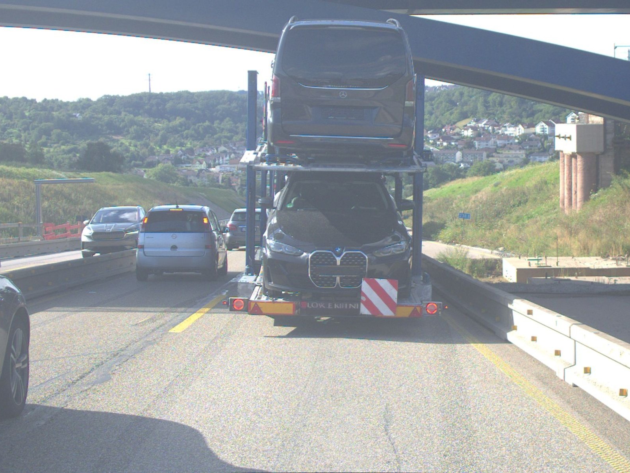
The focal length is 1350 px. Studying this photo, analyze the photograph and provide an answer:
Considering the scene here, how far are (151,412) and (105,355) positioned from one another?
3.60 m

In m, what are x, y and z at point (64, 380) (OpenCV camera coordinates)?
(-2.21, 1.26, 11.92)

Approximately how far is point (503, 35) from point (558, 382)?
17405 millimetres

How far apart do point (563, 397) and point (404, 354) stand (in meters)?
3.36

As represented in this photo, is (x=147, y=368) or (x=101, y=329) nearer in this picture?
(x=147, y=368)

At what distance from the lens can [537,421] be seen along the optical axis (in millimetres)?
9832

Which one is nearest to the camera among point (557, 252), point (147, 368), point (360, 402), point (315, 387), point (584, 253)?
point (360, 402)

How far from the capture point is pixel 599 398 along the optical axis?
1102 cm

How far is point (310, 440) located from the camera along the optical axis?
8.93 metres

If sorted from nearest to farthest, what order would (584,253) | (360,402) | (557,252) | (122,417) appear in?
(122,417), (360,402), (557,252), (584,253)

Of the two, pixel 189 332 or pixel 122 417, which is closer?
pixel 122 417

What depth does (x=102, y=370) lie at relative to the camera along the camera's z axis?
41.1 ft

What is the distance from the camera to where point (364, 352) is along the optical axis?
1446 cm

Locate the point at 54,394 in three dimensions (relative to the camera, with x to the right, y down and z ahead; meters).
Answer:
(-2.08, 1.25, 10.77)

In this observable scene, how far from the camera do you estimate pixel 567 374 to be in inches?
487

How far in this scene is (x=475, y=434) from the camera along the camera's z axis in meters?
9.28

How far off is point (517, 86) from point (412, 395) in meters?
23.3

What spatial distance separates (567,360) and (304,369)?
2.48 metres

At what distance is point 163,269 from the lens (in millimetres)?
27354

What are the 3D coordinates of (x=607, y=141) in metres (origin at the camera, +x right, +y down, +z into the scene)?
(12.83, -4.13, 59.15)

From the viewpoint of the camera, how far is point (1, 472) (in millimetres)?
7886

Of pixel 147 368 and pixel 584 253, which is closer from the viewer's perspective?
pixel 147 368

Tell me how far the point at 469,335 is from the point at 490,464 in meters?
8.13
